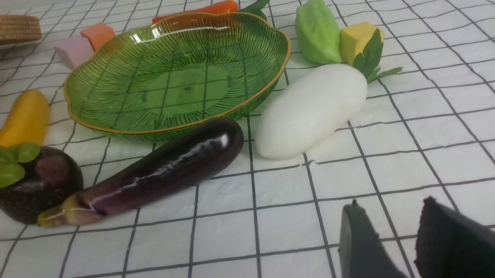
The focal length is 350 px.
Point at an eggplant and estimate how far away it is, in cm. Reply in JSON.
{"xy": [163, 170], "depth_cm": 27.8}
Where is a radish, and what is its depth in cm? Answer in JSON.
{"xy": [309, 112], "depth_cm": 29.5}
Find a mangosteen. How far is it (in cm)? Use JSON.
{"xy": [38, 185], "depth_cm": 26.7}
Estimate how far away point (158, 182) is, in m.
0.28
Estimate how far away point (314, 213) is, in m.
0.26
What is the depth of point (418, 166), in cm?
28.2
